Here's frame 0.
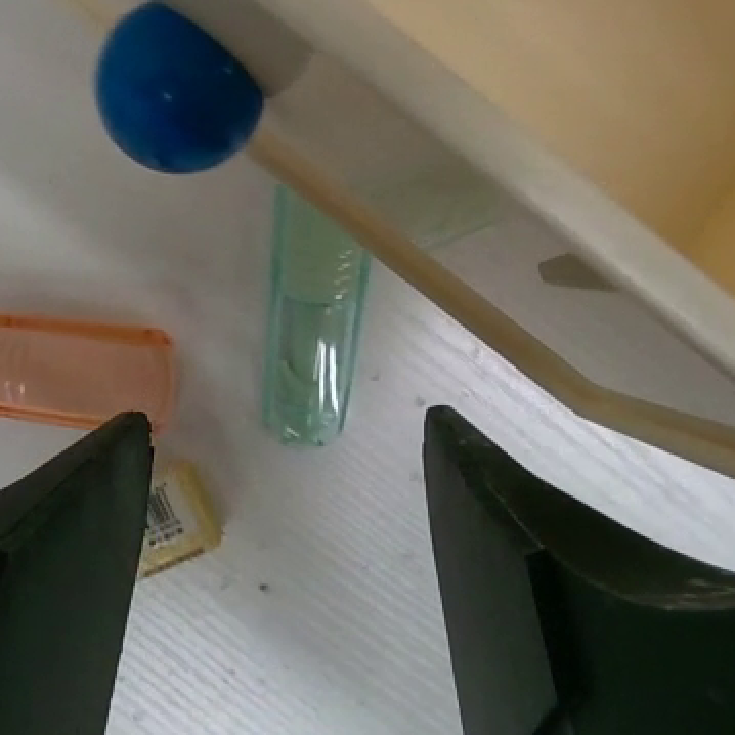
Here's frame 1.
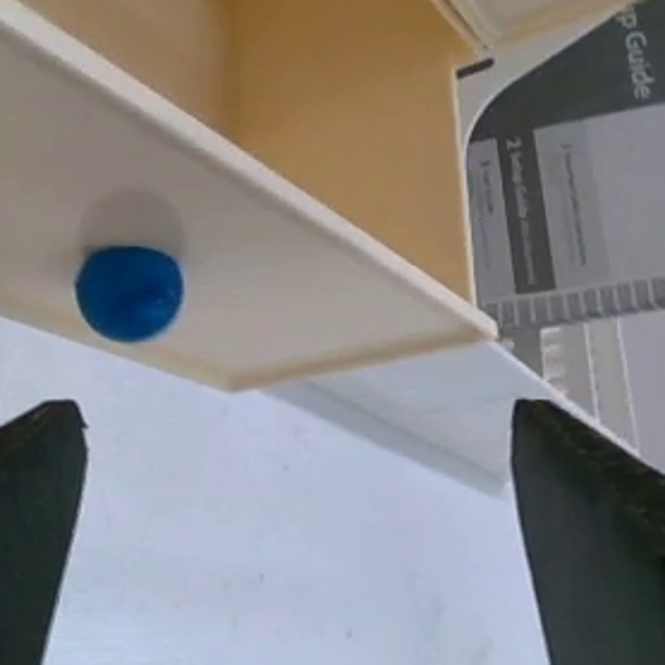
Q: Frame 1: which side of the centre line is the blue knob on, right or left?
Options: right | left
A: left
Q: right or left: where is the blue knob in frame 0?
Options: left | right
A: left
